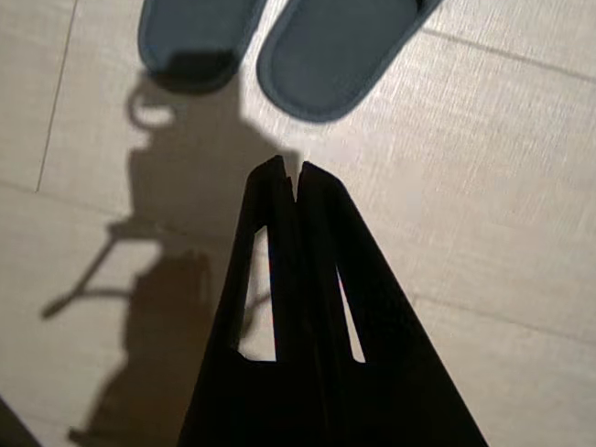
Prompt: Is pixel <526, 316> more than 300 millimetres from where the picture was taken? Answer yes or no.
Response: Yes.

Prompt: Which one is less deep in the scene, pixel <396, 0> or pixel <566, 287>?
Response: Pixel <396, 0>.

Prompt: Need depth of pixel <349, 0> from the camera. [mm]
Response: 407 millimetres.

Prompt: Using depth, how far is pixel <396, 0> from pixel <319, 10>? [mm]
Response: 54 millimetres.

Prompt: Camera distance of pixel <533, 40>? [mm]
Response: 440 millimetres.

